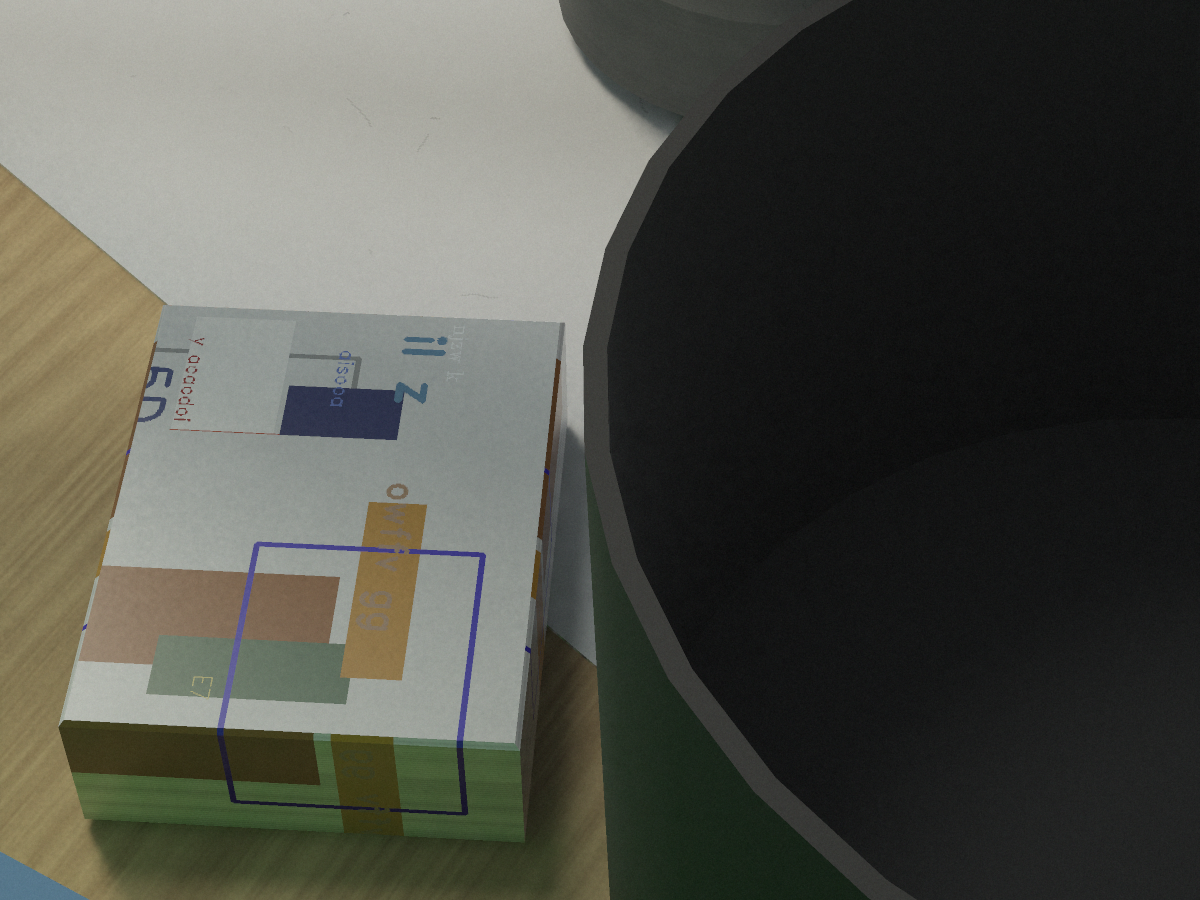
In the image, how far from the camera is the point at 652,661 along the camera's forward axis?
292mm

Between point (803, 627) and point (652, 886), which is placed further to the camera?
point (803, 627)

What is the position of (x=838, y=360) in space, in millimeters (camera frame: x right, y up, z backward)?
(39, 15, -420)

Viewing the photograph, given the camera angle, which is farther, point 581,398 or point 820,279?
point 581,398

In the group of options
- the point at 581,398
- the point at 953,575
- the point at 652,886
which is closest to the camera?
the point at 652,886

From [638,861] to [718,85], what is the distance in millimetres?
105

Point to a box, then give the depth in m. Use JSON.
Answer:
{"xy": [326, 577], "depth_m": 0.409}

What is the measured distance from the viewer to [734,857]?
29.3cm

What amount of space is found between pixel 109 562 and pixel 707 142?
0.126 m

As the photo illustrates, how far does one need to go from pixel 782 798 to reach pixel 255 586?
151 millimetres

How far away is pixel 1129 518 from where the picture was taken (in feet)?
1.461

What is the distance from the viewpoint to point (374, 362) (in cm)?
43.9

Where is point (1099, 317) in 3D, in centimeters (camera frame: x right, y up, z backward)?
(8.5, 2.3, -44.1)

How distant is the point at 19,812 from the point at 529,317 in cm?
13.5

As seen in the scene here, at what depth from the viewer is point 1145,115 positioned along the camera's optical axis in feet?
1.339

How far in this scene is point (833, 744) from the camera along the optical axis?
0.415 metres

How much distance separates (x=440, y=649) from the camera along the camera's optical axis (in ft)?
1.310

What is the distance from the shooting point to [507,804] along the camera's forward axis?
399 millimetres
